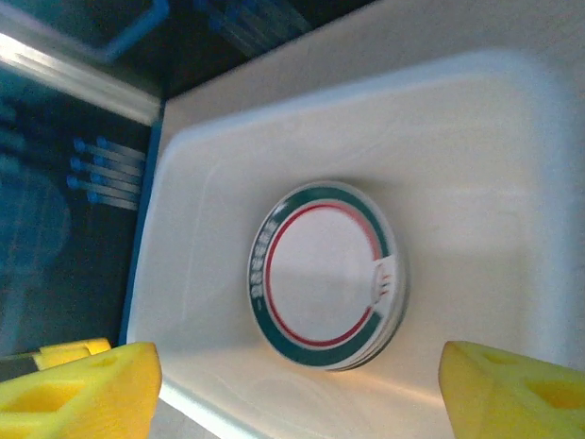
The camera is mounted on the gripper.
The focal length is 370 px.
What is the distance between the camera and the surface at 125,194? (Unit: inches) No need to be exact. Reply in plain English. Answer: Maybe 30 inches.
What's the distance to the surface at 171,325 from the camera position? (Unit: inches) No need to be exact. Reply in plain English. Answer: Looks like 14 inches.
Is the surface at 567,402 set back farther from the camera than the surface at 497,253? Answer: Nope
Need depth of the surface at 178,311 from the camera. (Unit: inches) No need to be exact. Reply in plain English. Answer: I'd estimate 14 inches.
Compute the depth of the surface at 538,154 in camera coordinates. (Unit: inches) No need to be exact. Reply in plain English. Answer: 6 inches or so.
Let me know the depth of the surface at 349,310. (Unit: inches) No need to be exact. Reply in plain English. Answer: Depth: 14 inches.
